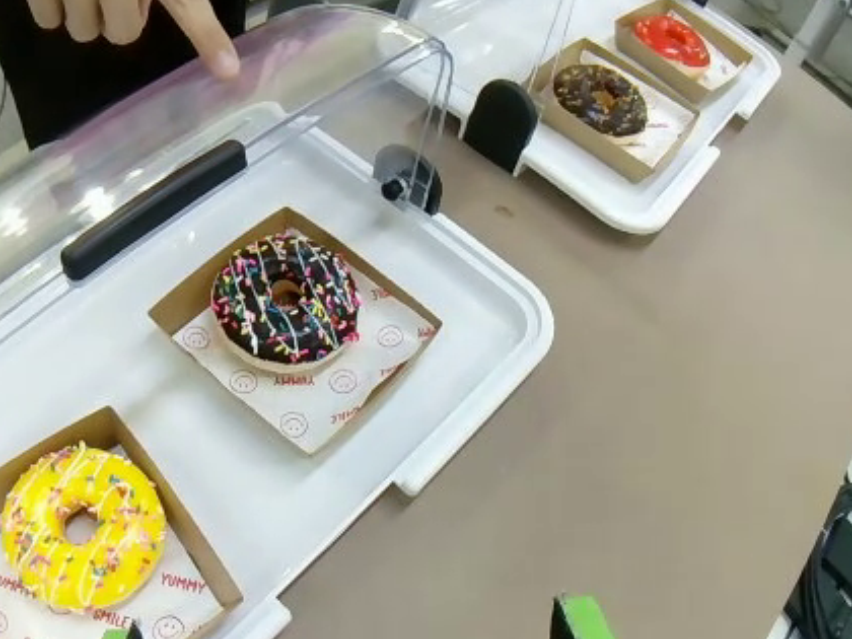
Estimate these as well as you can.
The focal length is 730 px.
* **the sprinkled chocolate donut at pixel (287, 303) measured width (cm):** 9.0
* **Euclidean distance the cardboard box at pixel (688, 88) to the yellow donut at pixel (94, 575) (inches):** 27.9
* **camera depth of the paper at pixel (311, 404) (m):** 0.465
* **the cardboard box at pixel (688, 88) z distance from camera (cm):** 65.1
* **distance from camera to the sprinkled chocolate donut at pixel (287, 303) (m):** 0.475
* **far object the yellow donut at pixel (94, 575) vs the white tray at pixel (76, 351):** white tray
